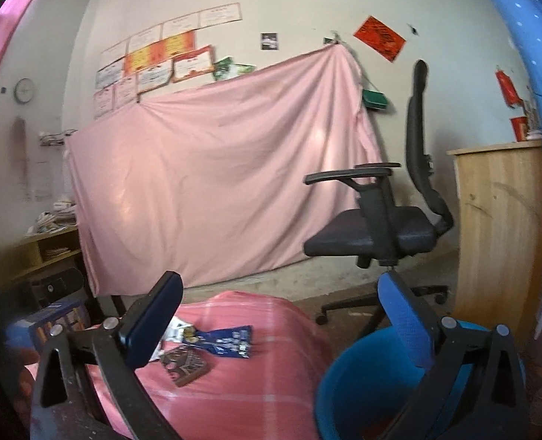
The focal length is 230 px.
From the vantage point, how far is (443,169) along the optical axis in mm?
1137

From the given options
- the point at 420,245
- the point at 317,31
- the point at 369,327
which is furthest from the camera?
the point at 317,31

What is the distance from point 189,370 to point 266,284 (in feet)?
3.491

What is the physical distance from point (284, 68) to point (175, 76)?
0.653m

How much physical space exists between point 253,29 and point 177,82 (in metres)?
0.581

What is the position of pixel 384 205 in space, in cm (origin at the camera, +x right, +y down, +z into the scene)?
(27.4, -3.4, 50.7)

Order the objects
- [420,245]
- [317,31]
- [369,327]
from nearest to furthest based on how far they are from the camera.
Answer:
[420,245]
[369,327]
[317,31]

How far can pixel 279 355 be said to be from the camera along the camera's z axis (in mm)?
236

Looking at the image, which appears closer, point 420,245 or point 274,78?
point 420,245

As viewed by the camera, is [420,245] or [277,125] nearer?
[420,245]

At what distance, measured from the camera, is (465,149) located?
0.424m

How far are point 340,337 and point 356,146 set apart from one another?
3.103 ft

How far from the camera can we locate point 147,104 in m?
1.091

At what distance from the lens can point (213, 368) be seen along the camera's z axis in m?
0.224

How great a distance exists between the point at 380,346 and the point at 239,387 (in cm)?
20.7

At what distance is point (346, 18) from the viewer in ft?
3.350

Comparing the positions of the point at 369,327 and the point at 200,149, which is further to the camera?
the point at 200,149

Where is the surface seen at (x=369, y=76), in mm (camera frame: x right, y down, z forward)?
(589, -857, 1080)

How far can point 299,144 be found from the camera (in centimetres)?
111.7

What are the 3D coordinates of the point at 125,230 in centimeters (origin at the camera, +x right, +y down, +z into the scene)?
(-85.8, 7.2, 115.4)

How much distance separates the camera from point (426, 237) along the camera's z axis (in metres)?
0.525

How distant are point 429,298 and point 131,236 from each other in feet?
5.402

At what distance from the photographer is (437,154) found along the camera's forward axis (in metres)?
1.128
